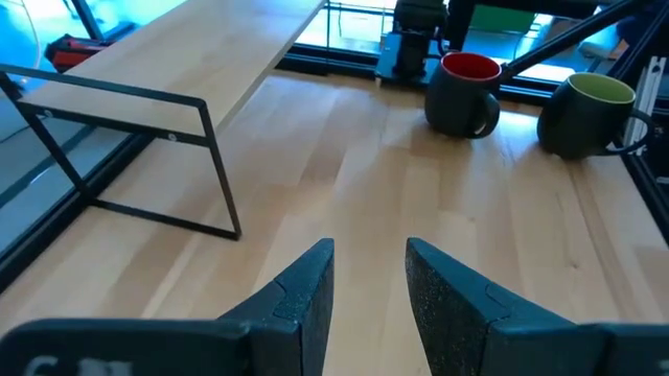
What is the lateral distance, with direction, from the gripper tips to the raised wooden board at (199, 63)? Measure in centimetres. 16.8 left
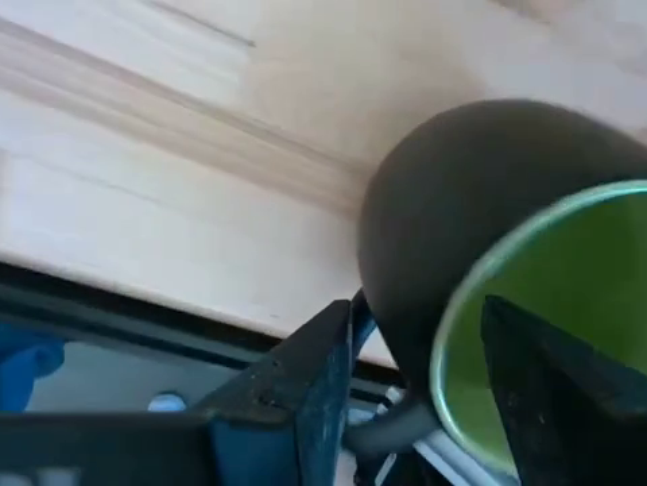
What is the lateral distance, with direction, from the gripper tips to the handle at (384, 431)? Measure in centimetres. 0.8 left
